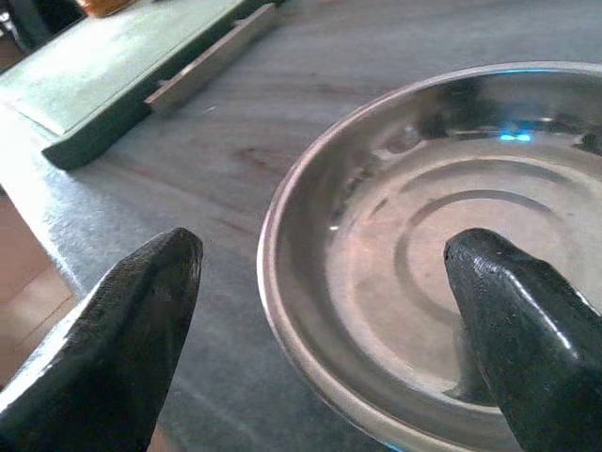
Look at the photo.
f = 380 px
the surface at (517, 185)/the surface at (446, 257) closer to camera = The surface at (446, 257).
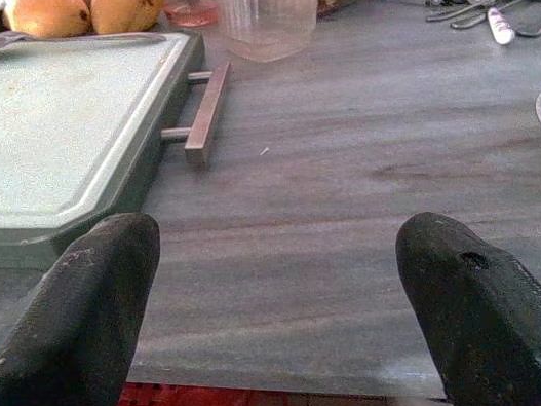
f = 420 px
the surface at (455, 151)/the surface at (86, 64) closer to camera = The surface at (455, 151).
